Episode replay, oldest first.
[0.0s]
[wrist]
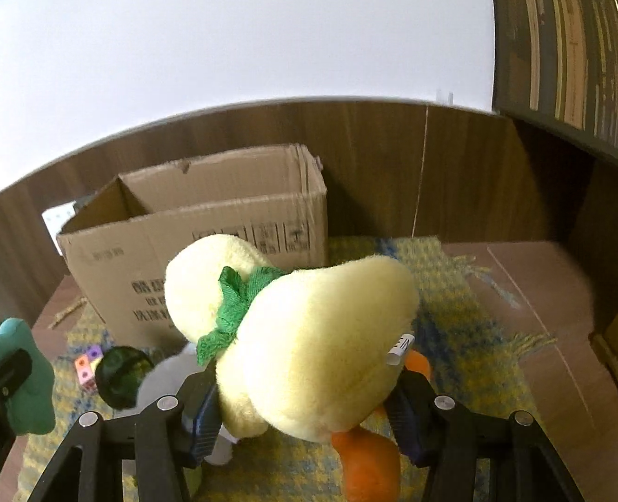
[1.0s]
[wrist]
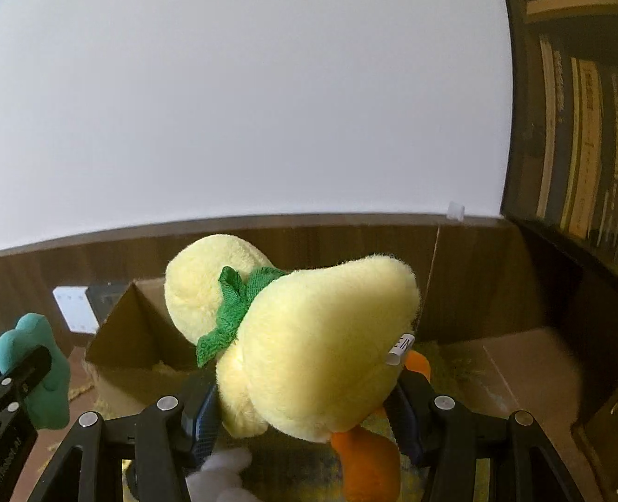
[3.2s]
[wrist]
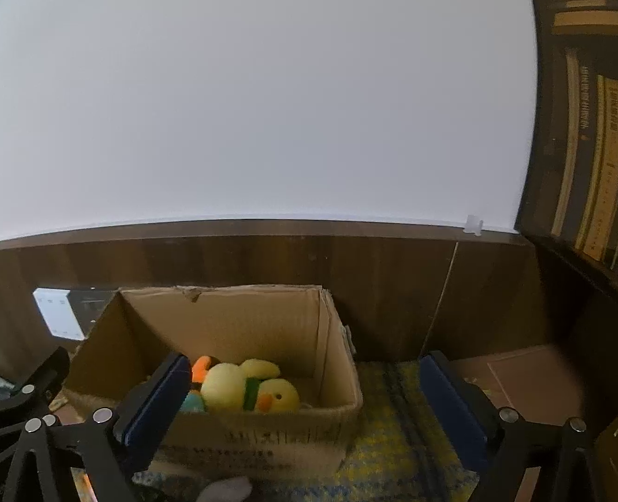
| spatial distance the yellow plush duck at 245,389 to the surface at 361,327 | 0.16 m |
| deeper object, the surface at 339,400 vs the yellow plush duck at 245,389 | the yellow plush duck at 245,389 |
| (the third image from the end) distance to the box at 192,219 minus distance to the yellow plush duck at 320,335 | 0.11 m |
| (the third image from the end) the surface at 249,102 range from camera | 0.32 m |
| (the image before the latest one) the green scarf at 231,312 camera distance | 0.10 m |
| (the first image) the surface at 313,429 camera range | 0.07 m |
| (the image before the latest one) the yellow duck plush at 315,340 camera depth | 0.07 m |
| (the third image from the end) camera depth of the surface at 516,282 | 0.34 m |
